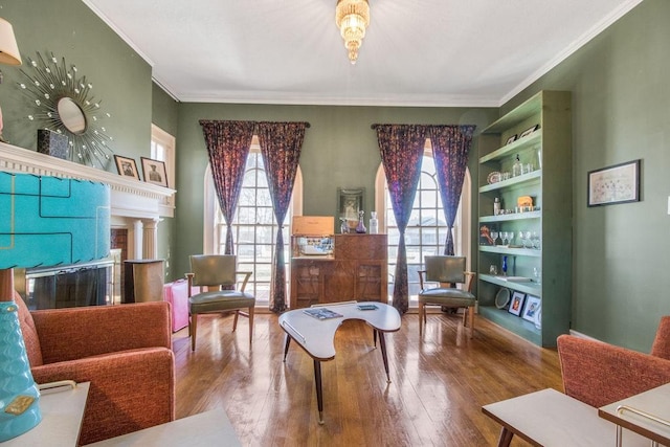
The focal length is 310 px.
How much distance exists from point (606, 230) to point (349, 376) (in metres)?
2.69

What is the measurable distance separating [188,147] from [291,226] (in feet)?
6.19

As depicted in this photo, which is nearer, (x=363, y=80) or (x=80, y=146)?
(x=80, y=146)

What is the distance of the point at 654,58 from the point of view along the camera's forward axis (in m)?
2.47

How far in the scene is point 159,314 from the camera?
69.8 inches

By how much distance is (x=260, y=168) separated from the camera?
15.3ft

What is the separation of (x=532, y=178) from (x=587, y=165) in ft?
1.62

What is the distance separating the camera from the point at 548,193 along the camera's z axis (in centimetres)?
327

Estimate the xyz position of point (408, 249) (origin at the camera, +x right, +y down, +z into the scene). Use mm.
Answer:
(1116, 396, 4727)

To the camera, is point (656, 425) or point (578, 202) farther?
point (578, 202)

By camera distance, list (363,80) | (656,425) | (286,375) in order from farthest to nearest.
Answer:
(363,80), (286,375), (656,425)

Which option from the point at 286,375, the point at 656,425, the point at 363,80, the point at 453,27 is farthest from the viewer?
the point at 363,80

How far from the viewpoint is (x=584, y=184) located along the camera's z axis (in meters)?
3.13

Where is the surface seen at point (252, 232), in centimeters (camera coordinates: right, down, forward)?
(-123, 14, 468)

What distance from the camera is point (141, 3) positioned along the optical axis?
2.71 meters

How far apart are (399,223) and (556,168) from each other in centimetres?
194

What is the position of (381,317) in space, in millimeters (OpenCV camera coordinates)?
(384, 777, 2578)

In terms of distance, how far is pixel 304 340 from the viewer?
2.04m

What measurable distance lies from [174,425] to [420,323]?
2841mm

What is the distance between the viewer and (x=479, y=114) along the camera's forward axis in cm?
463

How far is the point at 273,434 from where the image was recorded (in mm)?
1782

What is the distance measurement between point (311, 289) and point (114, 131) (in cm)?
287
